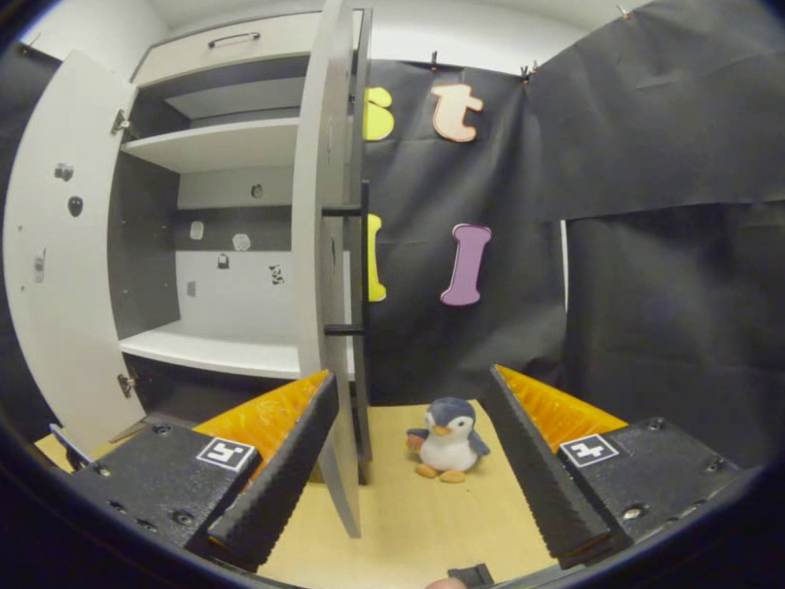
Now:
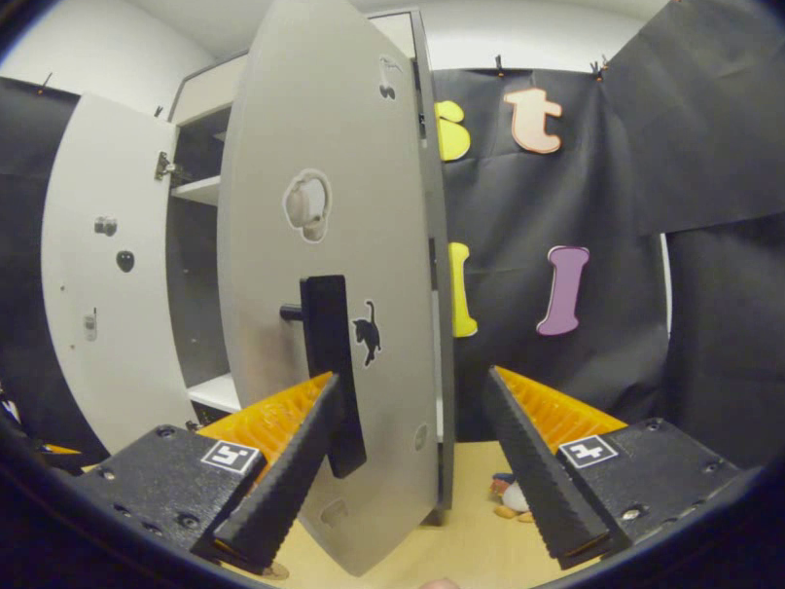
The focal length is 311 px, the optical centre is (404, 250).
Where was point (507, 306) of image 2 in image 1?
[413, 275]
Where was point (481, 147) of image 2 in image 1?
[402, 131]
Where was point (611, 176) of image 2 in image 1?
[520, 167]
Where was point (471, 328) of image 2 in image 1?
[381, 294]
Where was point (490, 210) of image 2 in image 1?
[404, 188]
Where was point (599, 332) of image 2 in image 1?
[500, 306]
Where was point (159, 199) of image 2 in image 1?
[110, 152]
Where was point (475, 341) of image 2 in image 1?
[383, 305]
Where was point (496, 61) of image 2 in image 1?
[432, 57]
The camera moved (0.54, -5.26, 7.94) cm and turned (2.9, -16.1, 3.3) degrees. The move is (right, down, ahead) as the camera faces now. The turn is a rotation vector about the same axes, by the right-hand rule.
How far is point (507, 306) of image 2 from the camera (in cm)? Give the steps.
Same point in image 1: (413, 275)
Lens distortion: too large to triangulate
Estimated depth ≈ 90.8 cm
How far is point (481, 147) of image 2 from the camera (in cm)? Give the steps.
Same point in image 1: (402, 131)
Lens distortion: too large to triangulate
Estimated depth ≈ 95.8 cm
